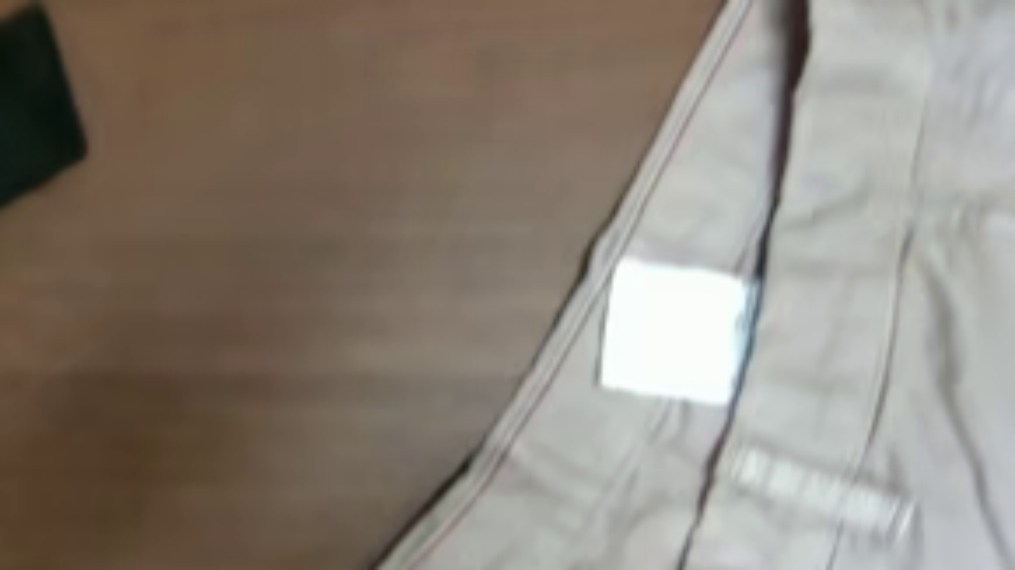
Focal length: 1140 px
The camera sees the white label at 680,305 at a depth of 35.1 cm.
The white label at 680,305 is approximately 4.3 cm in width.
